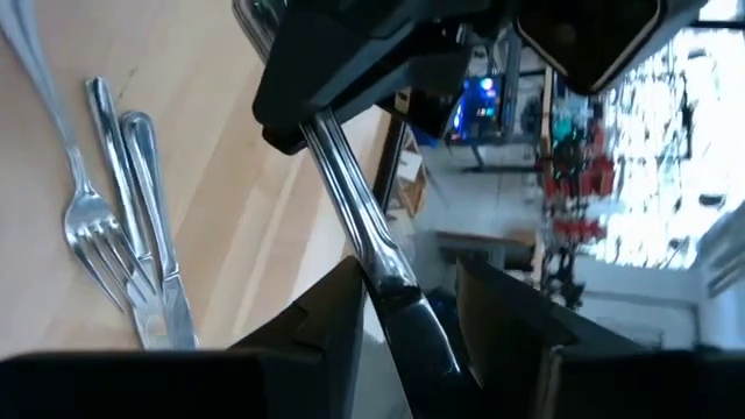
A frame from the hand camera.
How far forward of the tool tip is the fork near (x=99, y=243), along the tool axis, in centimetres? About 10.5cm
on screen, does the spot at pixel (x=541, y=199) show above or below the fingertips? Above
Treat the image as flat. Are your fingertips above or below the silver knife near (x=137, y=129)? Below
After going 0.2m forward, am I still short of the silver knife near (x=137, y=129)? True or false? False
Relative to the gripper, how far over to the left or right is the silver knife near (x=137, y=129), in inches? 6.3in left
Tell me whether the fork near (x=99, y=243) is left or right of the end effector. Left
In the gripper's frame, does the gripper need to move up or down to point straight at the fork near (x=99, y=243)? Down
